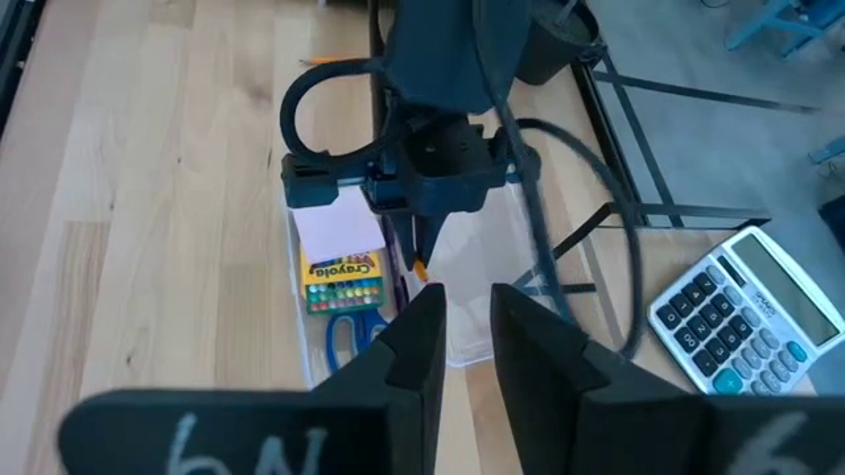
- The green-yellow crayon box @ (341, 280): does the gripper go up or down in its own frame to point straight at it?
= down
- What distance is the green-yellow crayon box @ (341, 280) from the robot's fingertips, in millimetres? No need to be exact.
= 304
